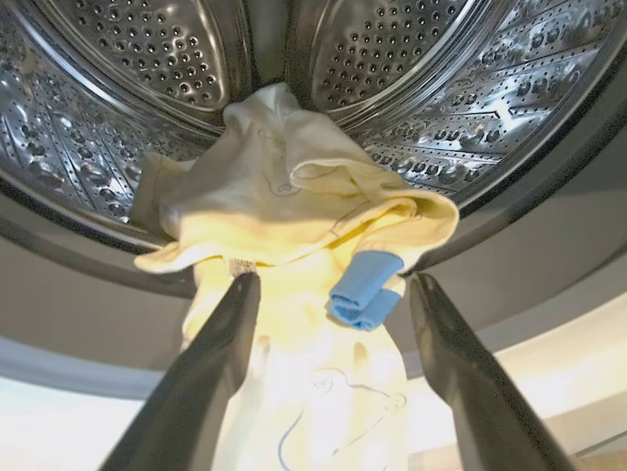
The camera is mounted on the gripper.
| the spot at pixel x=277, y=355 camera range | 168 millimetres |
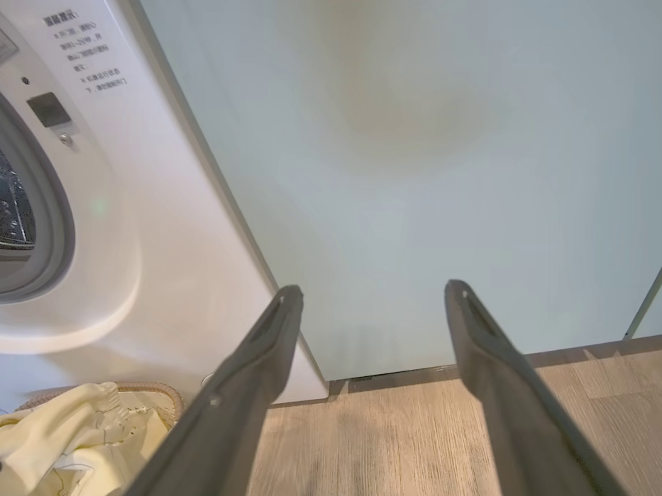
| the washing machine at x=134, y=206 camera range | 300 millimetres |
